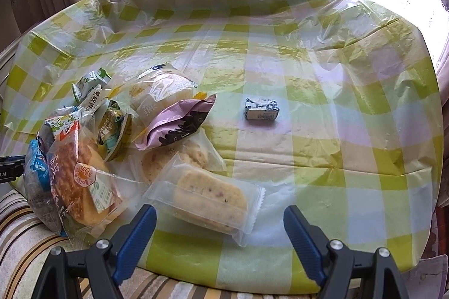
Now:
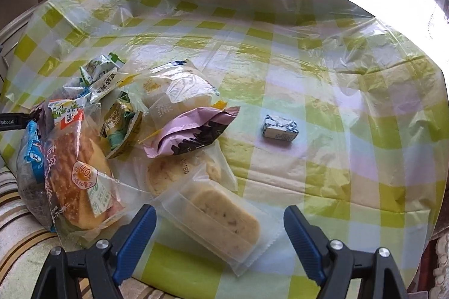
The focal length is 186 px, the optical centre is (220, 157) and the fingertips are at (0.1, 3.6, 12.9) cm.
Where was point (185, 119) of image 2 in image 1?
[168, 113]
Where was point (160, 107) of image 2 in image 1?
[146, 107]
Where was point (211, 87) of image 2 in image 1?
[189, 81]
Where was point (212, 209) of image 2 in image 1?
[197, 187]
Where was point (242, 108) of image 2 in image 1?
[223, 97]
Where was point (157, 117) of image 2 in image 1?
[144, 117]
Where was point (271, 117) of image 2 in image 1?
[251, 100]
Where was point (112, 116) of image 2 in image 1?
[105, 123]
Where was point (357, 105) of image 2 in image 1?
[340, 77]
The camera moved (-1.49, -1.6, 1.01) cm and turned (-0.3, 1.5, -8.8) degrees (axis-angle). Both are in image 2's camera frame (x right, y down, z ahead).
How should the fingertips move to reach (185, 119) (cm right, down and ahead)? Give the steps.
In image 1: (168, 113)
Lens distortion: small
Corrected for the turn = (168, 113) rotated by (0.3, -1.5, 8.8) degrees = (170, 104)
Shift in x = 170 - 185 = -15 px
Pixels from centre = 170 - 220 = -50 px
Depth = (focal length * move right - pixels from centre * move ahead) / shift = (186 * (-1.49) - (-50) * 1.01) / (-15) = (-277.14 - (-50.5)) / (-15) = -226.64 / (-15) = 15.1 cm
Right of the camera = (x - centre x) * depth / focal length = (185 - 220) * 15.1 / 186 = -2.8 cm
Down from the camera = (y - centre y) * depth / focal length = (119 - 157) * 15.1 / 186 = -3.1 cm
From the fingertips = (right, down, depth) - fingertips = (-2.8, -3.1, 15.1) - (0.1, 3.6, 12.9) = (-2.9, -6.7, 2.2) cm
If I closed now, would that point be between the fingertips? no
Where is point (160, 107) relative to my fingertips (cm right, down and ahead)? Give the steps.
In image 1: (146, 107)
Lens distortion: too large to triangulate
Depth by eye ≈ 14.9 cm
Right of the camera ≈ -5.1 cm
Down from the camera ≈ -4.3 cm
From the fingertips = (right, down, depth) - fingertips = (-5.1, -4.3, 14.9) - (0.1, 3.6, 12.9) = (-5.2, -7.9, 2.0) cm
If I closed now, would that point be between the fingertips? no
